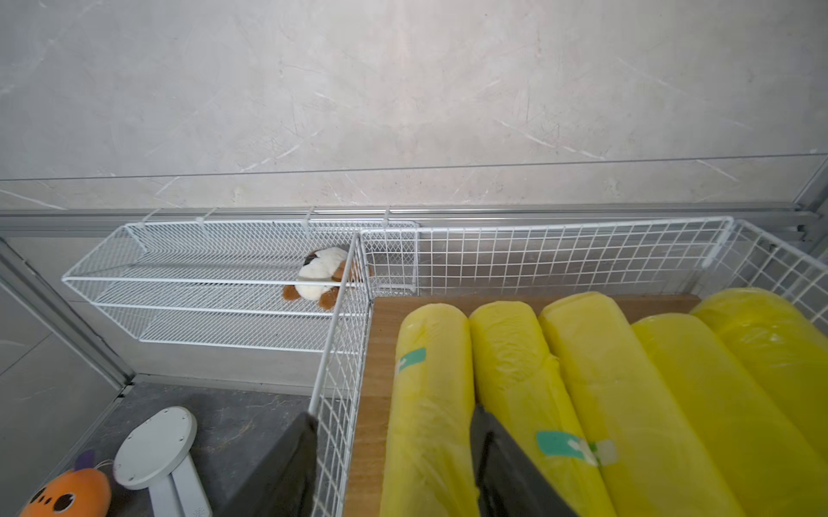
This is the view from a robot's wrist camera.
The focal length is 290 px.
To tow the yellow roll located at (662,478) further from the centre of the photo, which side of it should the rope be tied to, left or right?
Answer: Right
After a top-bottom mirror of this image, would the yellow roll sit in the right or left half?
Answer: Right
